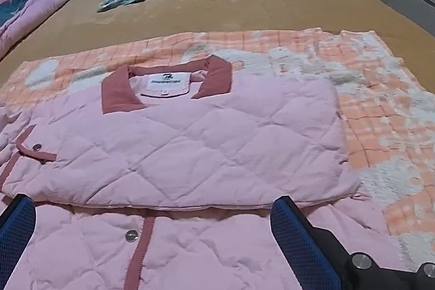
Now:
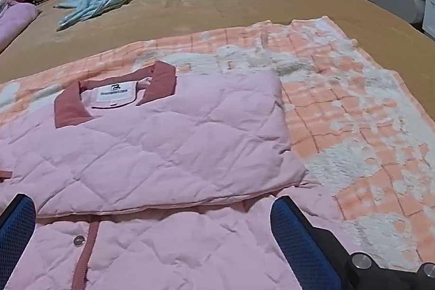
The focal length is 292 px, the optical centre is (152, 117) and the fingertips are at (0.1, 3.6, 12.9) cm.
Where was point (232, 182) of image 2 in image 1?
[296, 188]
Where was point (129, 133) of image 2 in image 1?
[190, 127]
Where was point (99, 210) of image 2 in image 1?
[159, 205]
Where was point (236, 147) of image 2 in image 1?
[300, 153]
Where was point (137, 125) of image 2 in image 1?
[198, 119]
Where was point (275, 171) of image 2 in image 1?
[335, 181]
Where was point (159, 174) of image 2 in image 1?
[223, 173]
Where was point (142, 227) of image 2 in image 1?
[202, 227]
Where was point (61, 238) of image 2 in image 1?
[110, 232]
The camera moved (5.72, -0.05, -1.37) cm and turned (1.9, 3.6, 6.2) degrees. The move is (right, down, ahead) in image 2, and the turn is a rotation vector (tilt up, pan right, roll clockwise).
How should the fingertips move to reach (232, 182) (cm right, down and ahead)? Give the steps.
Same point in image 1: (296, 188)
Lens distortion: too large to triangulate
Depth by eye ≈ 29.5 cm
Right of the camera ≈ 8.5 cm
Down from the camera ≈ 6.9 cm
From the fingertips = (right, down, depth) − fingertips = (8.5, 6.9, 29.5) − (0.1, 3.6, 12.9) = (8.4, 3.3, 16.6) cm
Is that point where the fingertips would close? no
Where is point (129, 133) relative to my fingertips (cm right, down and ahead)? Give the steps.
Same point in image 1: (190, 127)
Lens distortion: small
With the camera's turn undone = (190, 127) rotated by (-1.9, -3.6, -6.2) degrees = (173, 133)
Shift in x = 173 − 129 = 44 px
Pixels from centre = 173 − 152 = 21 px
Depth = (focal length × move right − pixels from centre × move ahead) / shift = (292 × 5.72 − 21 × (-1.37)) / 44 = (1670.24 − (-28.77)) / 44 = 1699.01 / 44 = 38.6 cm
Right of the camera = (x − centre x) × depth / focal length = (129 − 152) × 38.6 / 292 = -3.0 cm
Down from the camera = (y − centre y) × depth / focal length = (133 − 117) × 38.6 / 292 = 2.1 cm
From the fingertips = (right, down, depth) − fingertips = (-3.0, 2.1, 38.6) − (0.1, 3.6, 12.9) = (-3.1, -1.5, 25.7) cm
Is that point where the fingertips would close? no
